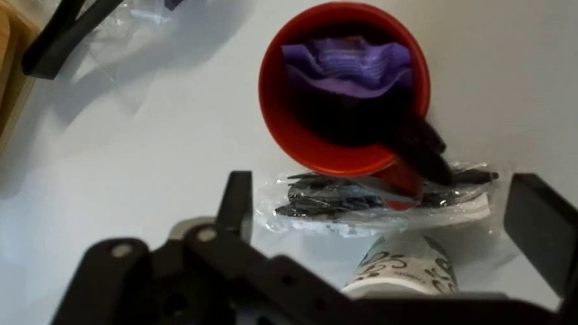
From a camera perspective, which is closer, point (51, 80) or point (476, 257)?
point (476, 257)

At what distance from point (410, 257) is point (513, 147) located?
10.7 centimetres

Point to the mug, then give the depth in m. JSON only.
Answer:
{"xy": [308, 144], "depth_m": 0.269}

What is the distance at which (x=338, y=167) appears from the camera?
0.254m

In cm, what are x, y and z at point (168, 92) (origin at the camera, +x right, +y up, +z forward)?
(-10.0, 5.8, 39.1)

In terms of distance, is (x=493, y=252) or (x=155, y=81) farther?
(x=155, y=81)

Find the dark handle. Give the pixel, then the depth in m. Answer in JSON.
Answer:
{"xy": [422, 157], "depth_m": 0.232}

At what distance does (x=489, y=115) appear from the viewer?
0.318 m

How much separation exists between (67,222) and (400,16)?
0.361 metres

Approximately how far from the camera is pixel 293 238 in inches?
15.22

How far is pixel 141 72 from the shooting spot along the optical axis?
0.394m

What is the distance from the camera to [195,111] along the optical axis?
387 mm

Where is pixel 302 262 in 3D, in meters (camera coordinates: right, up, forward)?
(0.011, -0.081, 0.389)

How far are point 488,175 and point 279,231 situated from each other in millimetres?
165

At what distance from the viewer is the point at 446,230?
1.125 ft

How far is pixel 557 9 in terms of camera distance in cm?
29.2

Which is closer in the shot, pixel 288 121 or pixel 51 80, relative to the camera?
pixel 288 121

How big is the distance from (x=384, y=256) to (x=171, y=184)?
203 millimetres

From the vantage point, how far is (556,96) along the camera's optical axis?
30.3 cm
